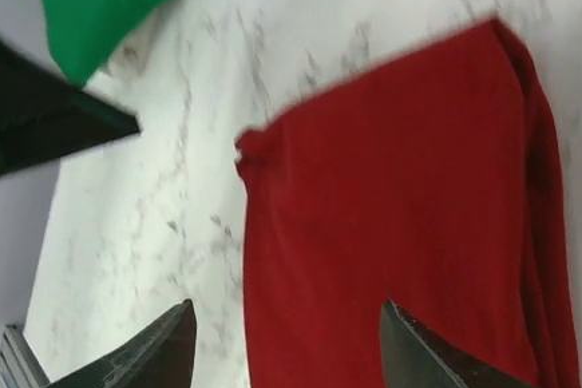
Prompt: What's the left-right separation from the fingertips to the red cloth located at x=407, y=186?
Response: 2.4 in to the right.

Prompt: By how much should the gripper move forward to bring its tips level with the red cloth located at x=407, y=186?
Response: Approx. 4.4 in.

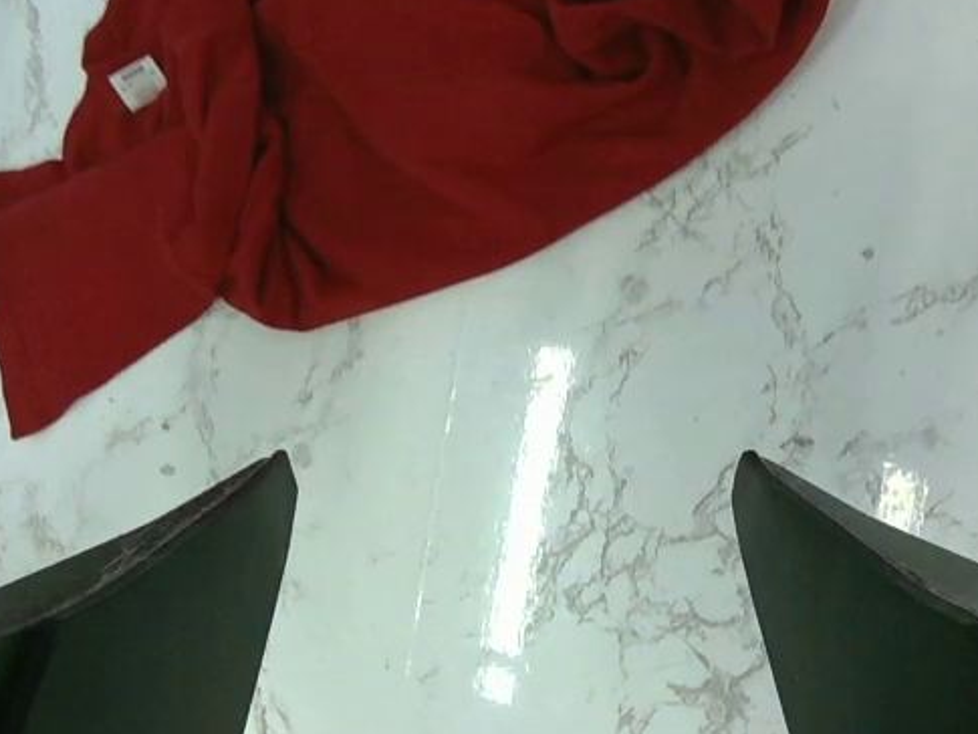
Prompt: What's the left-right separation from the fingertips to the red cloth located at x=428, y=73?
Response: 1.5 in to the left.

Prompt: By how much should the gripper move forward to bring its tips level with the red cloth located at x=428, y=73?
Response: Approx. 9.9 in.

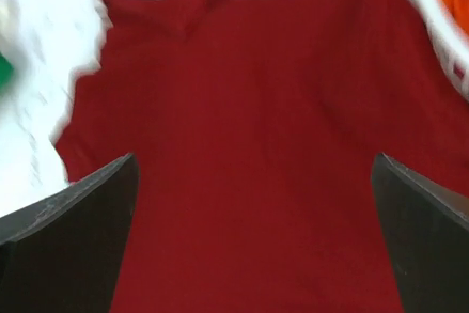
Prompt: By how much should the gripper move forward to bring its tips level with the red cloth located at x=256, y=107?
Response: Approx. 9.4 in.

